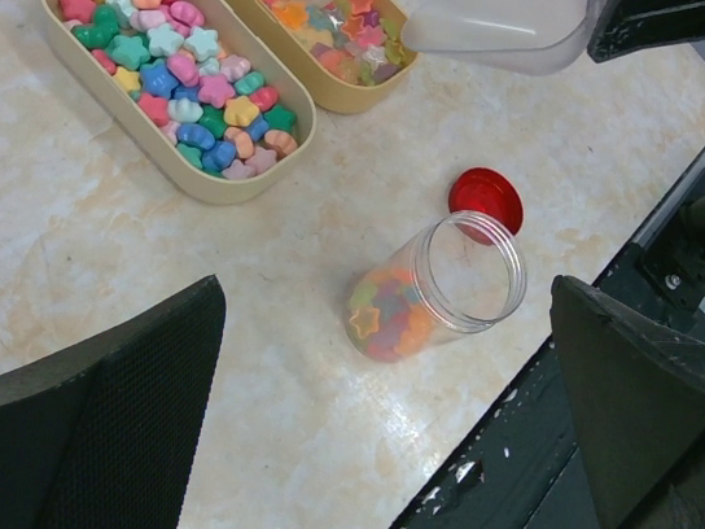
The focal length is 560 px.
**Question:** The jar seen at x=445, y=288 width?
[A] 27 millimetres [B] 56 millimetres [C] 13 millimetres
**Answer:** B

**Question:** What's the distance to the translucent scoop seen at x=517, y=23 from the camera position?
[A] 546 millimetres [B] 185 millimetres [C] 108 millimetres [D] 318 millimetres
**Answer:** D

